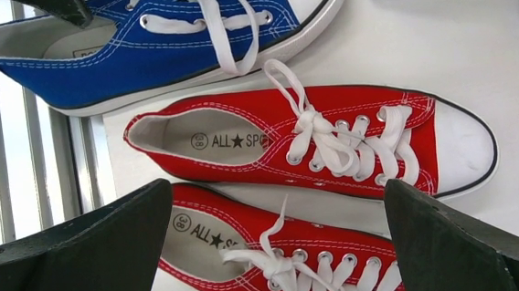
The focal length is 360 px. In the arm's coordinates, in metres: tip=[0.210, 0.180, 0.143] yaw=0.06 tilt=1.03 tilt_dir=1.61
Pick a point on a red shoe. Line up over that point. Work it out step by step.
Red shoe: pixel (321, 283)
Where the gripper would land: (273, 191)
Error right in the picture ~ 0.029 m
Error up in the picture ~ -0.057 m
Picture right, in the arm's axes = (cos(yaw), sin(yaw)) = (cos(0.06), sin(0.06)) = (0.998, 0.060)
Picture up, in the arm's axes = (-sin(yaw), cos(yaw)) = (-0.060, 0.998)
Move = error right * picture right + error up * picture up = 0.029 * (0.998, 0.060) + (-0.057) * (-0.060, 0.998) = (0.032, -0.055) m
New position = tip + move = (0.210, 0.180) + (0.032, -0.055) = (0.242, 0.125) m
Distance to move = sqrt(0.032**2 + (-0.055)**2) = 0.064 m
Lined up before the move (within 0.02 m)? 0.064 >= 0.02, so no
